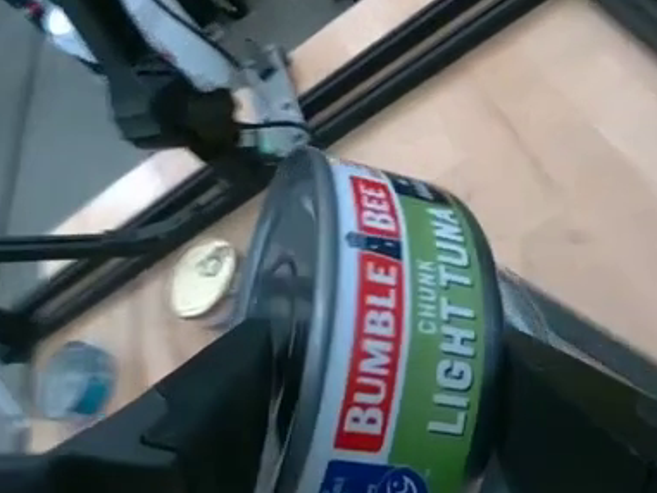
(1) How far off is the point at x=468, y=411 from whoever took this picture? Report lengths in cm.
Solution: 8.7 cm
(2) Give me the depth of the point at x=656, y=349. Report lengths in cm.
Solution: 32.9 cm
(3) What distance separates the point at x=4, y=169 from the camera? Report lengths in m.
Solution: 3.098 m
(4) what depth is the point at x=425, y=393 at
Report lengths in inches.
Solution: 3.3 in
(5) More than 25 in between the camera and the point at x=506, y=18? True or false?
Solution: False
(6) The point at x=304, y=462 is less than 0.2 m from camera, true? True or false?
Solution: True
